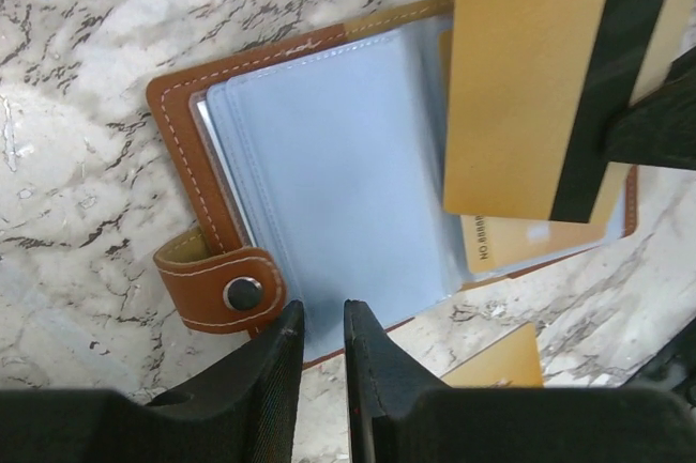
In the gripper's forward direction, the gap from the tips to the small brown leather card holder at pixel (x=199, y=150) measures 18 millimeters.
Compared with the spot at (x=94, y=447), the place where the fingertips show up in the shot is higher.
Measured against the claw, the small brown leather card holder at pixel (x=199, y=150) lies left.
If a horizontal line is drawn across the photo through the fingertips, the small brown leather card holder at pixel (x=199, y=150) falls above it.
